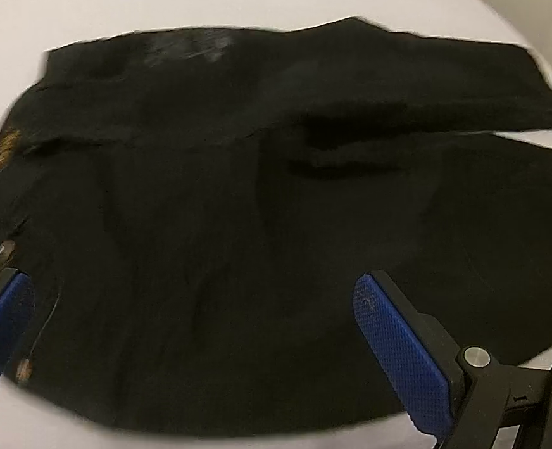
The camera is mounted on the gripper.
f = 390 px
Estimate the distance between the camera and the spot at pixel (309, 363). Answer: approx. 244 millimeters
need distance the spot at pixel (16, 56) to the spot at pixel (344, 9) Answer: approx. 568 millimeters
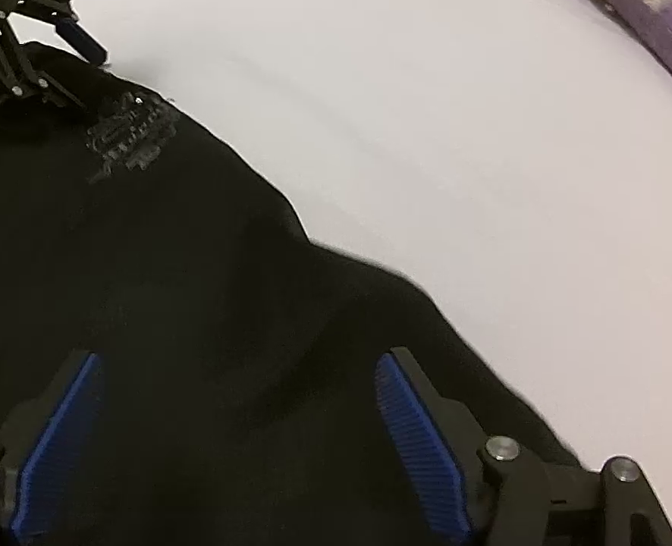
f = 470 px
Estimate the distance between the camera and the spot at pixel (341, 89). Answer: approx. 334 millimeters
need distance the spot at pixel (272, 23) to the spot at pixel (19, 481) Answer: approx. 423 millimeters
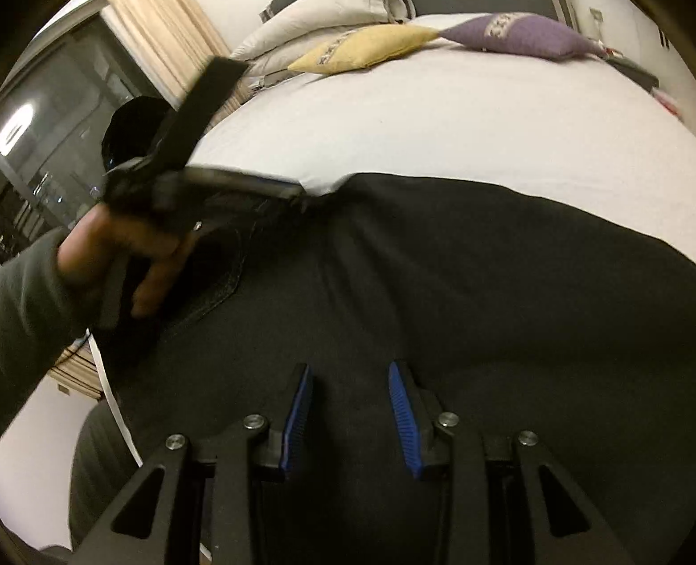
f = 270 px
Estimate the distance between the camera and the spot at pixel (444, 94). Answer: approx. 343 millimeters
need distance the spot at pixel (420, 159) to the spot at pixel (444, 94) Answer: approx. 224 millimeters
